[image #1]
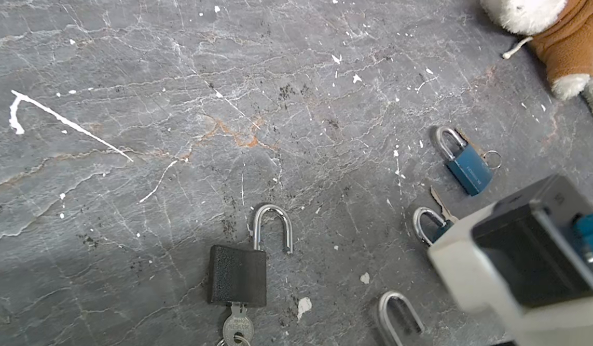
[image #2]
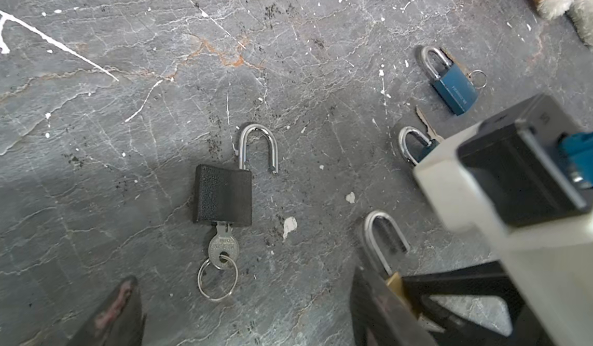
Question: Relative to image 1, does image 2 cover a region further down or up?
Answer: down

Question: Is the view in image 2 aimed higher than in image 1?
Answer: no

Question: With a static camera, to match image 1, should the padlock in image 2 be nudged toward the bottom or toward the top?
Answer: toward the bottom

